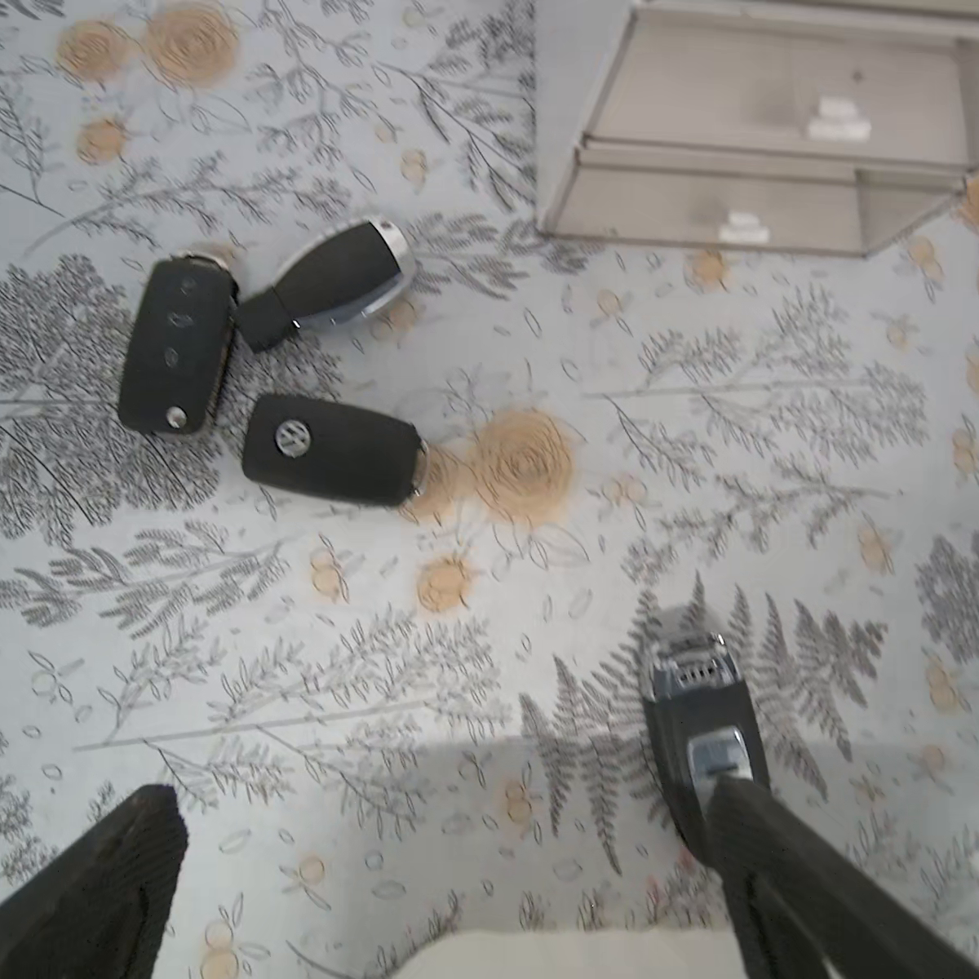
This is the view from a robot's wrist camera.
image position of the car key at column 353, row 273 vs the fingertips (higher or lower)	higher
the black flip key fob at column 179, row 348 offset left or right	left by 0.095 metres
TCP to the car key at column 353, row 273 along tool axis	0.165 metres
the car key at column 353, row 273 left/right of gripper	left
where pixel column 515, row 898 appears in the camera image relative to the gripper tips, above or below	below
